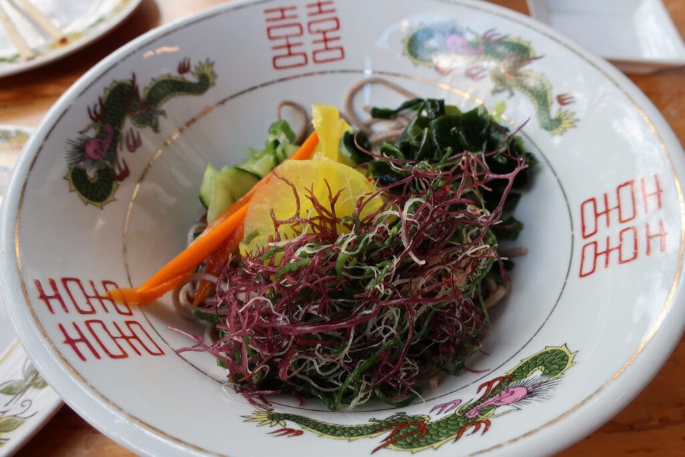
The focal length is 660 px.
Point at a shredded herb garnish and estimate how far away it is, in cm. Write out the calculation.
Position in the image: (376, 269)
Endpoints: (245, 393), (519, 141)
Apparent size = sqrt((519 - 245)^2 + (393 - 141)^2) = 372 px
Real size ≈ 9.6 cm
Distance from the camera = focal length * real size / apparent size = 660 * 9.6 / 372 = 17.0 cm
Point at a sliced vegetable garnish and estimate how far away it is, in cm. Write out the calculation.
Position in the image: (202, 243)
Endpoints: (128, 302), (317, 142)
Apparent size = sqrt((317 - 128)^2 + (302 - 142)^2) = 248 px
Real size ≈ 7.2 cm
Distance from the camera = focal length * real size / apparent size = 660 * 7.2 / 248 = 19.2 cm
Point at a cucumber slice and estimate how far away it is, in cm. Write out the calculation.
Position in the image: (223, 189)
Endpoints: (203, 204), (248, 172)
Apparent size = sqrt((248 - 203)^2 + (204 - 172)^2) = 55 px
Real size ≈ 1.7 cm
Distance from the camera = focal length * real size / apparent size = 660 * 1.7 / 55 = 20.4 cm
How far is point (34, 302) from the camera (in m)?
0.158
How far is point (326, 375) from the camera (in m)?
0.170
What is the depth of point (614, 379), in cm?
14.3
